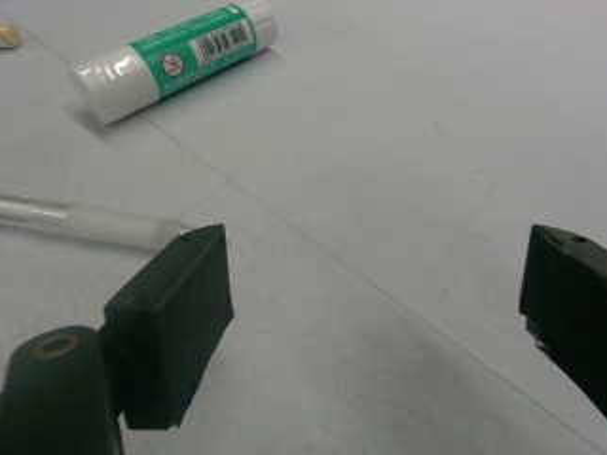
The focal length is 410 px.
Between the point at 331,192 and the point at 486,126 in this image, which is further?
the point at 486,126

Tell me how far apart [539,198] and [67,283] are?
0.18 metres

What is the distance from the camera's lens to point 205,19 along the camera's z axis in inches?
7.61

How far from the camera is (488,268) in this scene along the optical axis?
5.62 inches

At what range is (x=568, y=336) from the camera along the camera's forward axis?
7.7 centimetres

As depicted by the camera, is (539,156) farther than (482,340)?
Yes

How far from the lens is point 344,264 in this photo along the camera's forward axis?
14.5 centimetres

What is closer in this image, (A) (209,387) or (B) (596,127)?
(A) (209,387)

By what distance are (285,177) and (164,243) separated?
2.10 inches

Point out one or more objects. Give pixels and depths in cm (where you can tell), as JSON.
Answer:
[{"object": "clear pen", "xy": [52, 220]}, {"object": "green glue stick", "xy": [173, 57], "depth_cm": 18.4}]

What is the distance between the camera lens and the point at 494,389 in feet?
0.39

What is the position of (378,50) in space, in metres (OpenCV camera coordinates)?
(0.041, -0.098, 0.224)

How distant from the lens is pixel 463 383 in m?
0.12

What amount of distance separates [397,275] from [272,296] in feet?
0.14

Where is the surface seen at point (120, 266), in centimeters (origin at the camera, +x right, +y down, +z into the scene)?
(-6.2, 1.3, 14.6)

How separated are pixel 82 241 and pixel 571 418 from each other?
6.66 inches

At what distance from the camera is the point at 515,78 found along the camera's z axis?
20.9 cm

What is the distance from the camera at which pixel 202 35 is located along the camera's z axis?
18.9 cm
